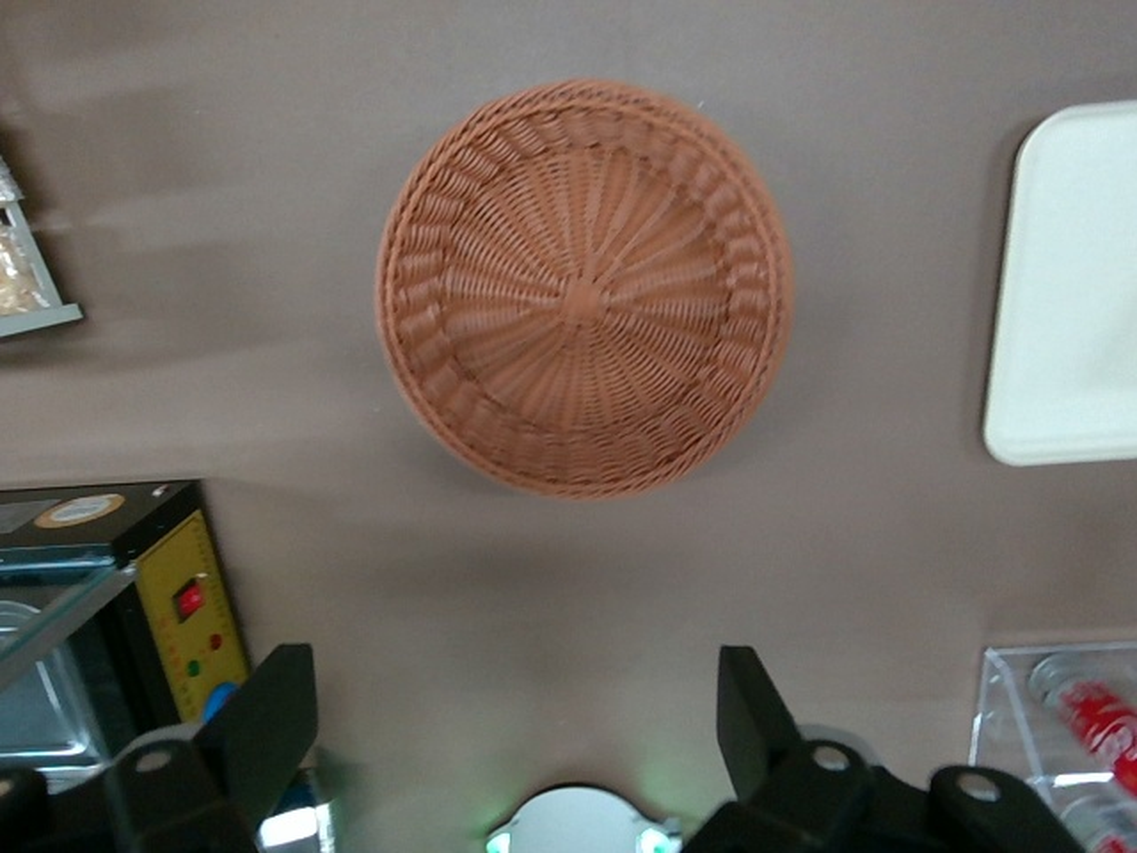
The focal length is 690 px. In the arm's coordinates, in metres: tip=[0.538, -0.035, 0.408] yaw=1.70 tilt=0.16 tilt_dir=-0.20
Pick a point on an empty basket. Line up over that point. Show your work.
Empty basket: at (583, 286)
Where the gripper would land: (579, 345)
Offset right in the picture: about 0.004 m
Offset up in the picture: about 0.045 m
Picture right, in the arm's axes = (cos(yaw), sin(yaw)) = (cos(1.70), sin(1.70)) = (-0.129, 0.992)
Picture up, in the arm's axes = (-sin(yaw), cos(yaw)) = (-0.992, -0.129)
Move = offset right * picture right + offset up * picture up = 0.004 * (-0.129, 0.992) + 0.045 * (-0.992, -0.129) = (-0.045, -0.002) m
Goal = tip + move = (0.538, -0.035) + (-0.045, -0.002) = (0.493, -0.037) m
Length of the move = sqrt((-0.045)^2 + (-0.002)^2) = 0.045 m
Lined up before moving (within 0.02 m)? 0.045 >= 0.02, so no
